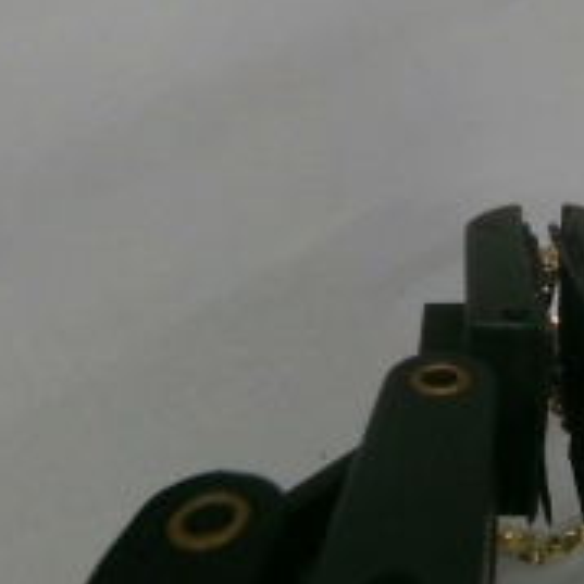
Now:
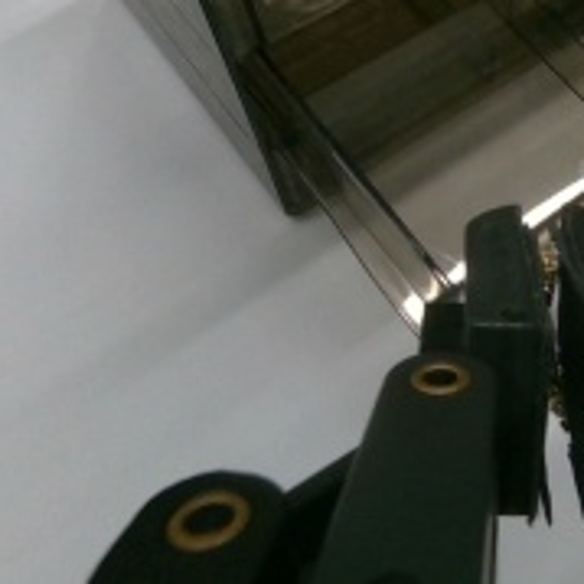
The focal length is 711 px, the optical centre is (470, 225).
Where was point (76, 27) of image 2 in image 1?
out of view
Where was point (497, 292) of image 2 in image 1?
on the gripper
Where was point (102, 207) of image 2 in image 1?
out of view
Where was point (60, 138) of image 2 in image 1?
out of view
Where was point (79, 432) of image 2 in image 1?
out of view
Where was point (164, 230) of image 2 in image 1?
out of view
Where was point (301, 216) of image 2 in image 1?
out of view
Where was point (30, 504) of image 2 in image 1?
out of view
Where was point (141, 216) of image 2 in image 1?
out of view
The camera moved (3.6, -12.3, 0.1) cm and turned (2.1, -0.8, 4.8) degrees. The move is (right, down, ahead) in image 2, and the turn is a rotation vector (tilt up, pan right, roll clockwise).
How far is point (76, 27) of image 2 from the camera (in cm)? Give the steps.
In image 1: out of view, so can't triangulate
Estimated depth ~ 25.8 cm
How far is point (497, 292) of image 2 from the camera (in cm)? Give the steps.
In image 1: it moves with the camera, so can't triangulate
Estimated depth ~ 8.5 cm
